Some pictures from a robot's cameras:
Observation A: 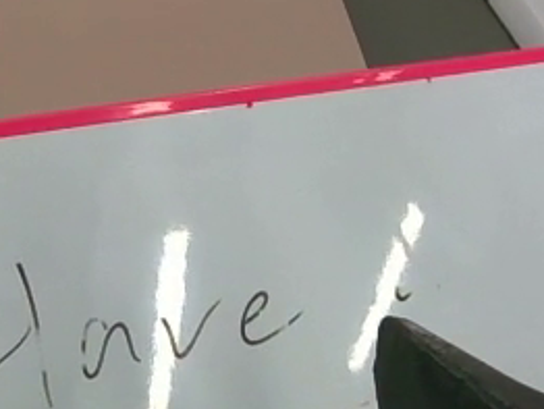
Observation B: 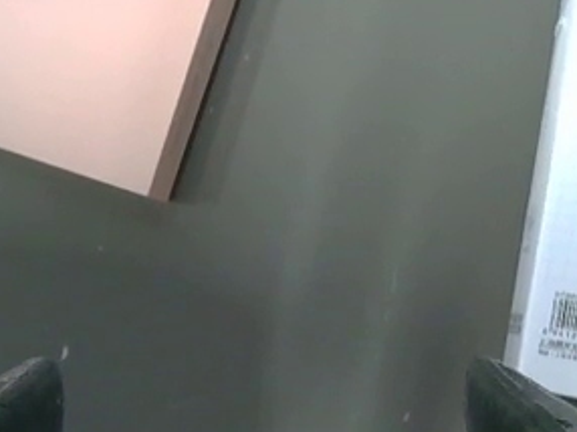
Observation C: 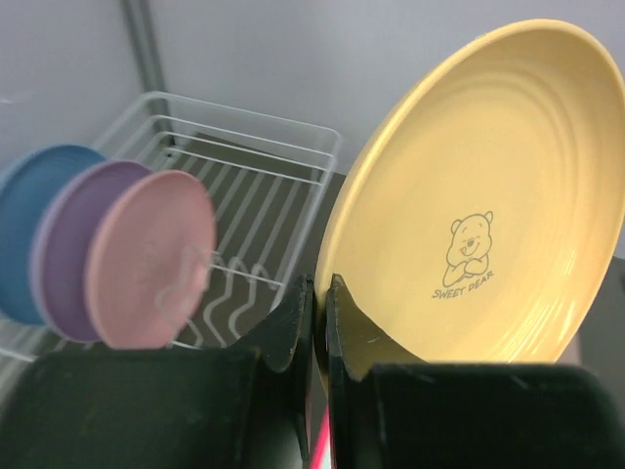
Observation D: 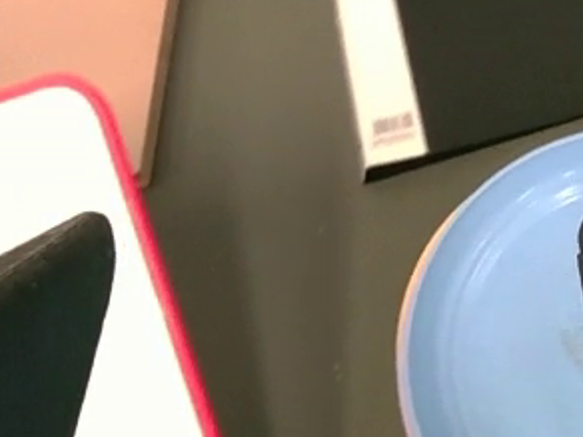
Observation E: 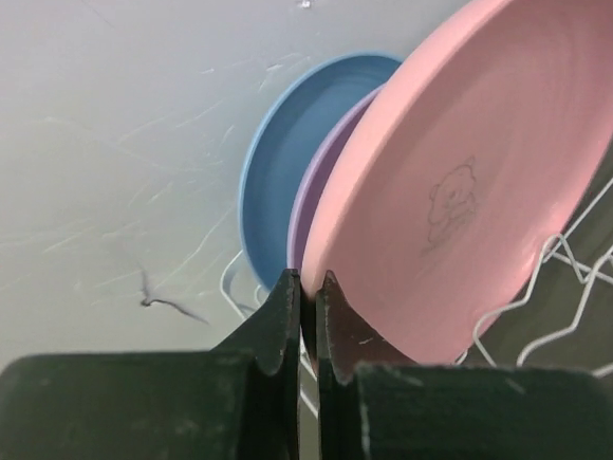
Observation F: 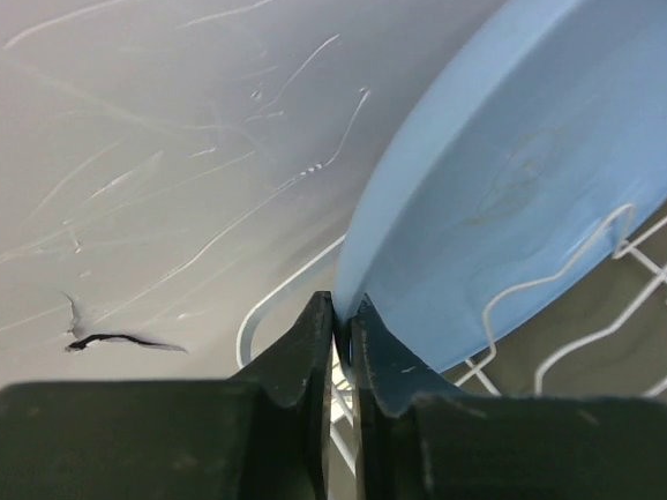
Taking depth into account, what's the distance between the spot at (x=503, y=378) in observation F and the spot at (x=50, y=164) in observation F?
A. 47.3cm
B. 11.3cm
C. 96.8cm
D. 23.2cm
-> D
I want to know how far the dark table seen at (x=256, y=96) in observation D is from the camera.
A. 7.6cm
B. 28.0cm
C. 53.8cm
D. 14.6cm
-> C
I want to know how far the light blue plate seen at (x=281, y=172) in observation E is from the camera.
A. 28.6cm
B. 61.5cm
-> A
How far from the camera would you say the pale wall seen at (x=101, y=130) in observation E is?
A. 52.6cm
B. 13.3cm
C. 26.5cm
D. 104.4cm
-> C
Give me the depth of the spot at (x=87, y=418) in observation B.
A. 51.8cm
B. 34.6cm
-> B
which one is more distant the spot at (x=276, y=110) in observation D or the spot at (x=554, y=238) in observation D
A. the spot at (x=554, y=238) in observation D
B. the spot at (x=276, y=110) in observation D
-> B
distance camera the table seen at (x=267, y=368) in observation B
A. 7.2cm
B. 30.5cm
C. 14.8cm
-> B
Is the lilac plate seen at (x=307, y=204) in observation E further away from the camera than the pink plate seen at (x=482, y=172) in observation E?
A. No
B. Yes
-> B
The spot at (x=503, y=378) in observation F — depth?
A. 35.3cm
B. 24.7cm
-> B
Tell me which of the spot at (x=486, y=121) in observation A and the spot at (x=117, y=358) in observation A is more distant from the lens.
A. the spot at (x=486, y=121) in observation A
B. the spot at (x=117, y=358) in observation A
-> A
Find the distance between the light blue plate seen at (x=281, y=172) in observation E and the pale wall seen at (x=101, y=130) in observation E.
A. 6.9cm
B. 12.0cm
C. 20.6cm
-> B
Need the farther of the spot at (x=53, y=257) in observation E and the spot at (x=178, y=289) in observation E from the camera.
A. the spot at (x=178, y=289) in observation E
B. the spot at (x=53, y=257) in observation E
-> A
